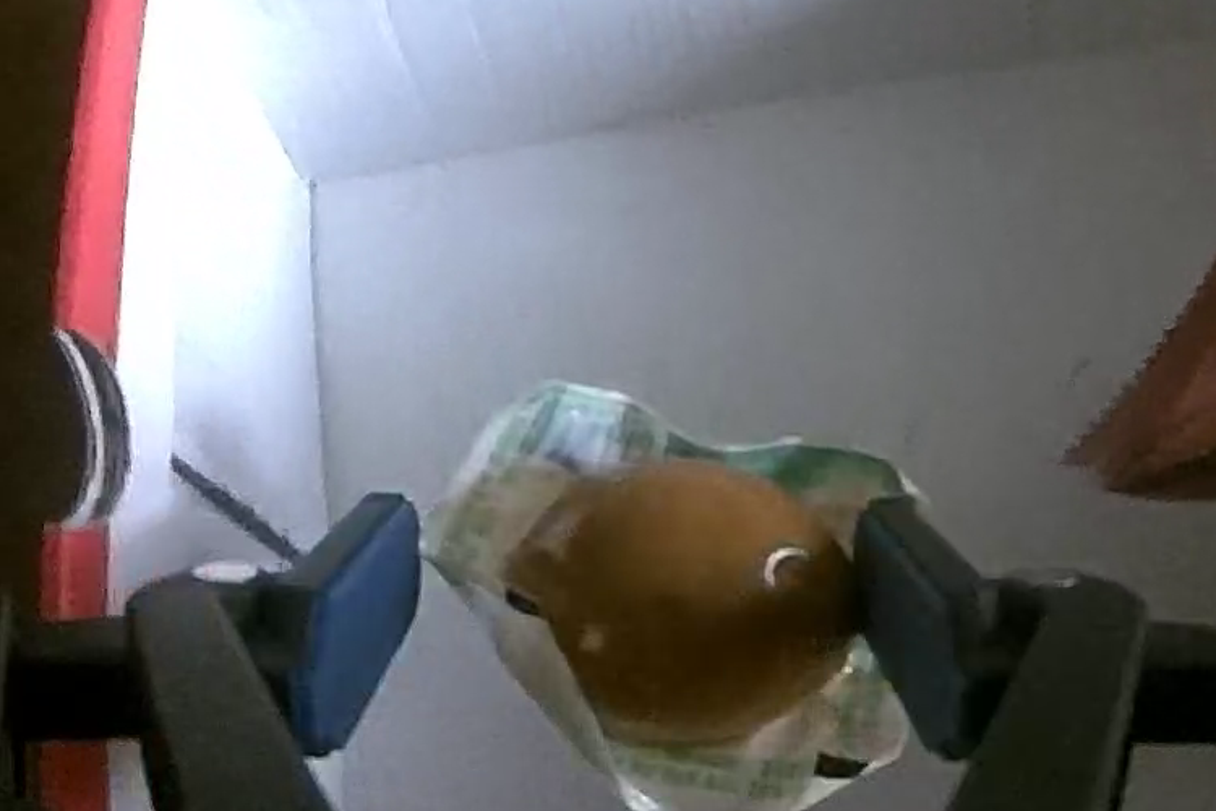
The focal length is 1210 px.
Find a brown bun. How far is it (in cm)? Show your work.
Pixel: (693, 596)
Endpoints: (615, 477), (777, 717)
Size in the image = sqrt((777 - 615)^2 + (717 - 477)^2) = 290 px
Physical size ≈ 3.5 cm
Distance from the camera = focal length * physical size / size in the image = 1210 * 3.5 / 290 = 14.6 cm
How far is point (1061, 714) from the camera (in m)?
0.077
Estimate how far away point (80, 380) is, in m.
0.155
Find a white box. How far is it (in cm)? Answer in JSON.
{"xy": [837, 68], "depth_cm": 27.9}
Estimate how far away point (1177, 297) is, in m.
0.254
